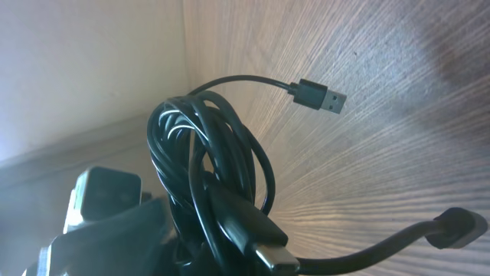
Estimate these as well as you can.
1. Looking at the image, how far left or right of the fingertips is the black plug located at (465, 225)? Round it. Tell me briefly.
Around 12 centimeters right.
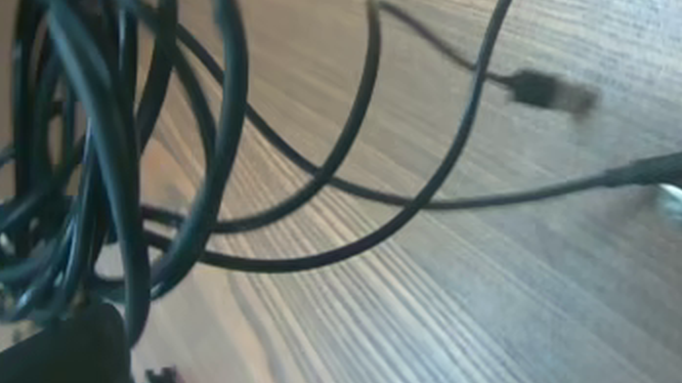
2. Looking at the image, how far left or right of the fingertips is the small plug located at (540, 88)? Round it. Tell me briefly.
Around 4 centimeters right.
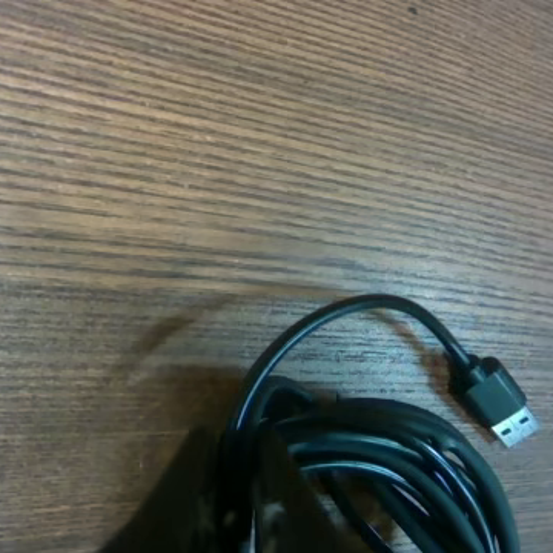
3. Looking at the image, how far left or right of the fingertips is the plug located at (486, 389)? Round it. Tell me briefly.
Around 7 centimeters right.
